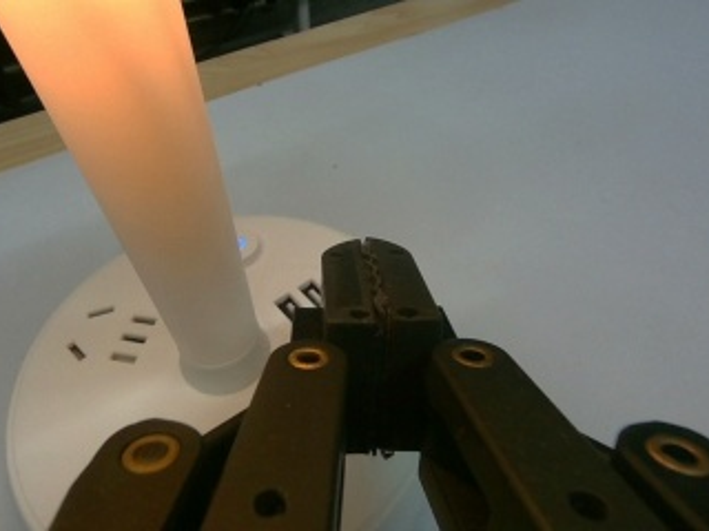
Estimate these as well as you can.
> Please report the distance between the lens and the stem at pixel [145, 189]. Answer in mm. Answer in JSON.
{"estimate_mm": 75}
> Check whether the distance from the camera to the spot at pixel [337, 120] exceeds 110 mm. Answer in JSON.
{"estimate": true}
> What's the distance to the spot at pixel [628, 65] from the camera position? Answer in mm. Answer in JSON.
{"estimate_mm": 299}
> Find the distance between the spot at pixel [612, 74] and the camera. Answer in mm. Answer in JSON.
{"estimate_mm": 292}
